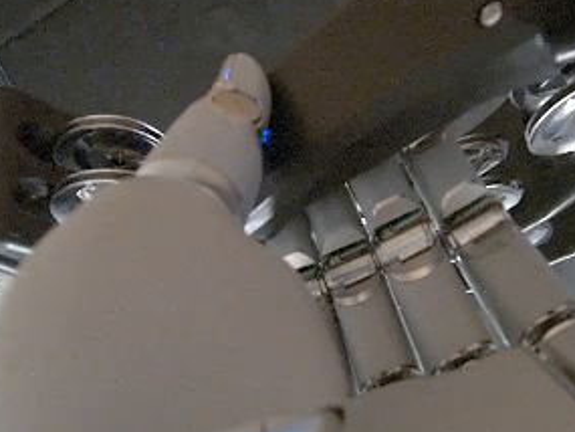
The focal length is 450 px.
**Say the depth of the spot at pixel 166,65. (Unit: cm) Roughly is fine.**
approximately 70 cm

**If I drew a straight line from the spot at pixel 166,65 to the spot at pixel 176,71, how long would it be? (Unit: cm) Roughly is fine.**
approximately 2 cm

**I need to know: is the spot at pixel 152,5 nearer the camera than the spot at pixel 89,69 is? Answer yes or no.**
yes

